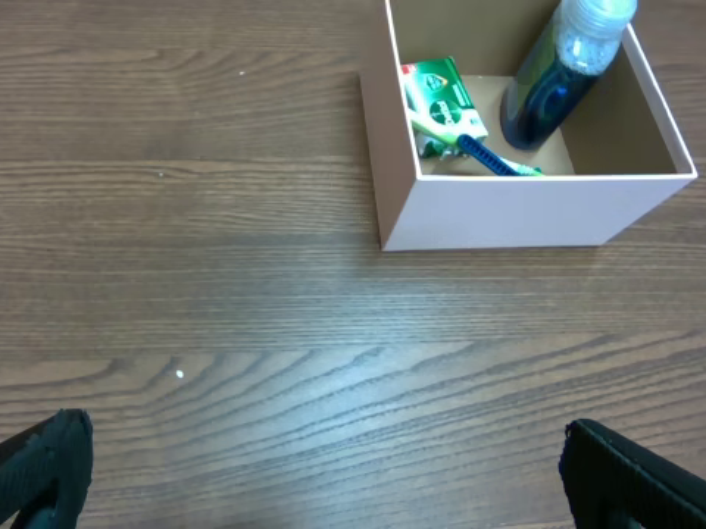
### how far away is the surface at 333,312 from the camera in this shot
about 34.7 centimetres

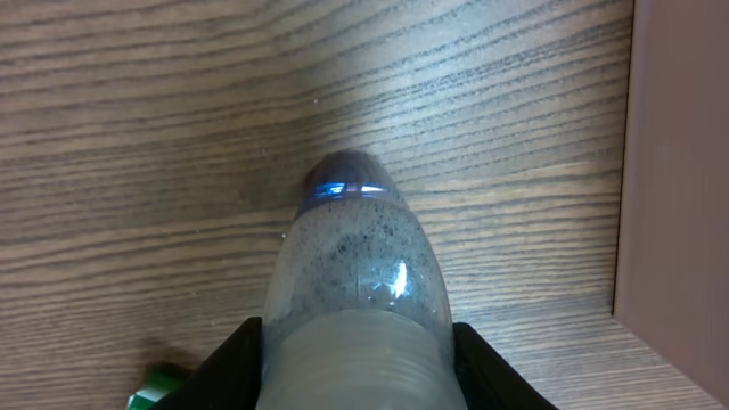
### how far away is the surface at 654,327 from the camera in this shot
about 17.3 centimetres

